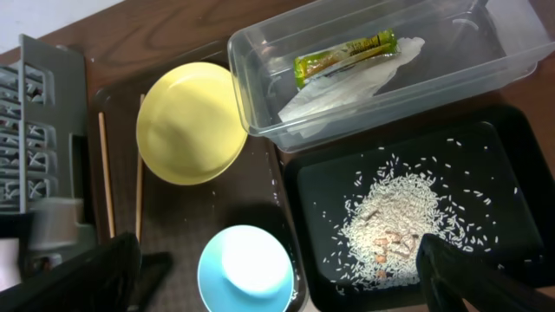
Query: how much to move the arm left or right and up or down so it lines up with the yellow-green wrapper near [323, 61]
Result: It needs 6.1cm to the right and 2.9cm up.
Query: Do we move right or left to line up with the black tray near [494, 128]?
Result: From what I can see, right.
Query: How far into the scene is the yellow-green wrapper, counting from the camera?
Result: Estimated at 37.2cm.
Query: Estimate how much forward motion is left before the fingertips come level with the black tray near [494, 128].
Result: The black tray near [494, 128]: 24.5cm.
